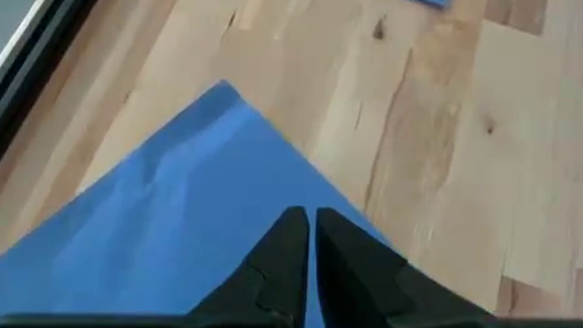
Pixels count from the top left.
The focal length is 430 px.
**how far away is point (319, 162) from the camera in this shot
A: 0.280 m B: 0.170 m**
A

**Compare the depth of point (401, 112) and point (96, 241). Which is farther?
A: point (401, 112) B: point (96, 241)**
A

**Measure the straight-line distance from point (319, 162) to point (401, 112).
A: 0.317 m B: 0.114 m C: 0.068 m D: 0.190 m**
C

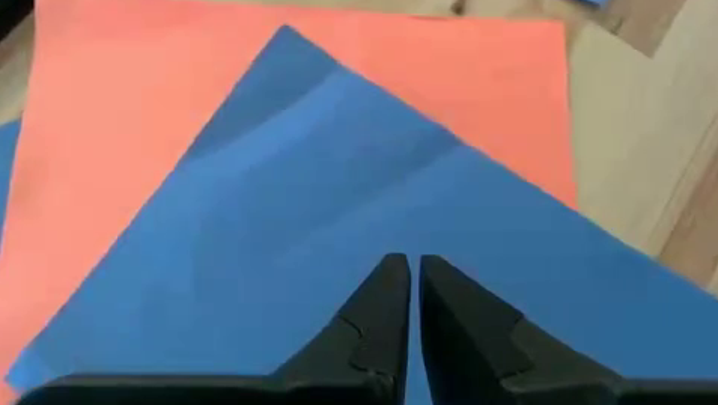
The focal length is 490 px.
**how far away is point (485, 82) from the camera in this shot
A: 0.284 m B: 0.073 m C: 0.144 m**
A

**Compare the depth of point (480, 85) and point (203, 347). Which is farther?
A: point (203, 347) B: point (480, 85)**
B

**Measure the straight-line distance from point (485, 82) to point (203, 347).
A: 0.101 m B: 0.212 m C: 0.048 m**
B

